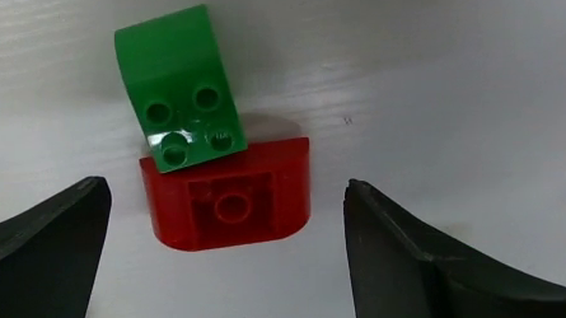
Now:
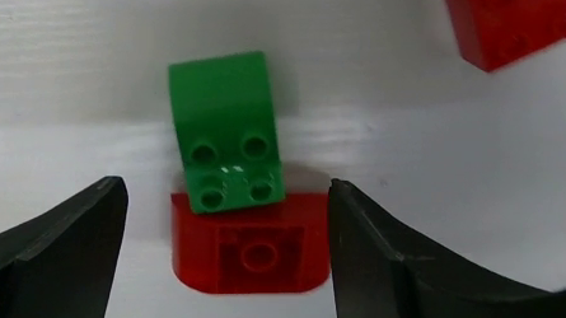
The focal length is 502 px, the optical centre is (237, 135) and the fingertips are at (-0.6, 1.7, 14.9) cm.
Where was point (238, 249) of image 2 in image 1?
[210, 203]
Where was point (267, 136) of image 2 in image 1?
[218, 86]
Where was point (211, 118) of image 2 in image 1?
[161, 76]
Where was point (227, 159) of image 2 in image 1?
[181, 114]
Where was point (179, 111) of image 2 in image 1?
[128, 74]
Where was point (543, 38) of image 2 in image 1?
out of view
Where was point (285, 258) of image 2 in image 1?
[258, 206]
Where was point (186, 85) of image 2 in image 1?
[132, 48]
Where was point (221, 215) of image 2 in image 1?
[187, 171]
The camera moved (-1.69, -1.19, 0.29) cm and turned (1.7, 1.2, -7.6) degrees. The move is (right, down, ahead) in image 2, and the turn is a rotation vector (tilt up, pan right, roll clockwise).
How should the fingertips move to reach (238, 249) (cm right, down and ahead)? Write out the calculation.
Same point in image 1: (210, 203)
Lens distortion: small
Corrected for the turn = (210, 203) rotated by (-1.7, -1.2, 7.6) degrees = (190, 213)
Shift in x = 190 - 238 = -48 px
Pixels from centre = 190 - 237 = -47 px
Depth = (focal length * move right - pixels from centre * move ahead) / shift = (502 * (-1.69) - (-47) * 0.29) / (-48) = (-848.38 - (-13.63)) / (-48) = -834.75 / (-48) = 17.4 cm
Right of the camera = (x - centre x) * depth / focal length = (238 - 237) * 17.4 / 502 = 0.0 cm
Down from the camera = (y - centre y) * depth / focal length = (249 - 135) * 17.4 / 502 = 4.0 cm
From the fingertips = (right, down, depth) - fingertips = (0.0, 4.0, 17.4) - (-0.6, 1.7, 14.9) = (0.6, 2.3, 2.5) cm
Is that point where the fingertips would close? no
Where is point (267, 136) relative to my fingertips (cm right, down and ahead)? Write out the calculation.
Same point in image 1: (218, 86)
Lens distortion: small
Corrected for the turn = (218, 86) rotated by (-1.7, -1.2, 7.6) degrees = (213, 98)
Shift in x = 213 - 267 = -54 px
Pixels from centre = 213 - 237 = -24 px
Depth = (focal length * move right - pixels from centre * move ahead) / shift = (502 * (-1.69) - (-24) * 0.29) / (-54) = (-848.38 - (-6.96)) / (-54) = -841.42 / (-54) = 15.6 cm
Right of the camera = (x - centre x) * depth / focal length = (267 - 237) * 15.6 / 502 = 0.9 cm
Down from the camera = (y - centre y) * depth / focal length = (136 - 135) * 15.6 / 502 = 0.0 cm
From the fingertips = (right, down, depth) - fingertips = (0.9, 0.0, 15.6) - (-0.6, 1.7, 14.9) = (1.5, -1.7, 0.7) cm
Is that point where the fingertips would close? no
